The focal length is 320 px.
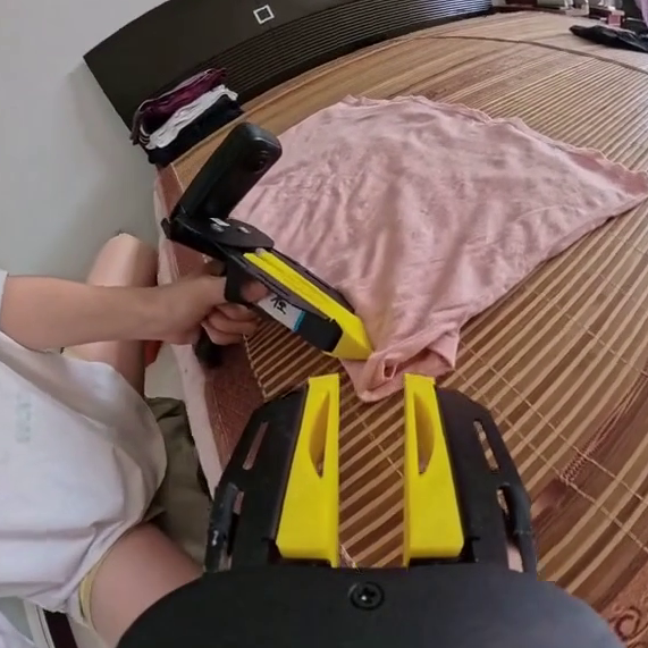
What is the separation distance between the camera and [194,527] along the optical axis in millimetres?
491

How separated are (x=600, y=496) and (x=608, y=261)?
205mm

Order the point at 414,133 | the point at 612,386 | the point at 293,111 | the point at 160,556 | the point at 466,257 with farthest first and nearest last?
the point at 293,111
the point at 414,133
the point at 160,556
the point at 466,257
the point at 612,386

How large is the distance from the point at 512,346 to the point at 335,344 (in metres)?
0.136

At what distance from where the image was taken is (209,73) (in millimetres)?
889

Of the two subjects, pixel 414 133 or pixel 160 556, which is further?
pixel 414 133

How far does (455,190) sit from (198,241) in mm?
277

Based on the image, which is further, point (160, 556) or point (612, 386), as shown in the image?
point (160, 556)

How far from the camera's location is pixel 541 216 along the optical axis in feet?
0.838

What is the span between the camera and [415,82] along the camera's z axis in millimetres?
612

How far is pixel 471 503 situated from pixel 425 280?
22.9cm

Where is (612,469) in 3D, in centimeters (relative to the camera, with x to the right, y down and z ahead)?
(17.1, 8.7, 12.9)

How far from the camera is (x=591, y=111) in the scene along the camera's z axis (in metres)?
0.341

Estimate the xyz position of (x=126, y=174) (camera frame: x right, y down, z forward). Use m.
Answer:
(-0.946, -0.699, 1.292)

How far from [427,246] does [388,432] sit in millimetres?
178

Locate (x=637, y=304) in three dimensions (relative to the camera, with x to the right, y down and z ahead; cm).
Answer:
(25.0, -2.0, 17.9)

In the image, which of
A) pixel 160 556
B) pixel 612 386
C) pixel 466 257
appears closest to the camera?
pixel 612 386

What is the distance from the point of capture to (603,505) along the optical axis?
119 mm

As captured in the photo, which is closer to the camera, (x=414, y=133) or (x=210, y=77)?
(x=414, y=133)

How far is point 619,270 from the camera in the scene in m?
0.202

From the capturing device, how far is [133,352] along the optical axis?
2.058 feet

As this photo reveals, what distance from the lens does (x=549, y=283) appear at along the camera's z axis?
0.228 m

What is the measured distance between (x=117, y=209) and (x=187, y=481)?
1.395 metres
